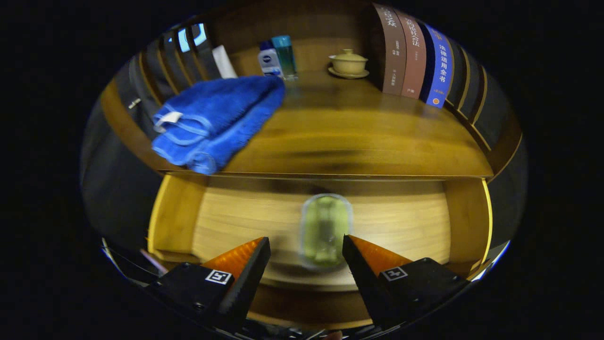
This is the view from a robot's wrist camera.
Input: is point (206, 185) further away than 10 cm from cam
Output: Yes
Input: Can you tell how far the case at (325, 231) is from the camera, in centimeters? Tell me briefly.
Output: That's 20.8 cm.
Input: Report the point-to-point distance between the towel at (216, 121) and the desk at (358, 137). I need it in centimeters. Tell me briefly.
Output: Straight line: 15.1 cm.
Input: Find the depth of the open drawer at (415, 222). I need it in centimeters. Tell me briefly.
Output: Somewhere near 19.1 cm.
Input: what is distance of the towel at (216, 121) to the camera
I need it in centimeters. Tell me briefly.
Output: 12.9 cm.
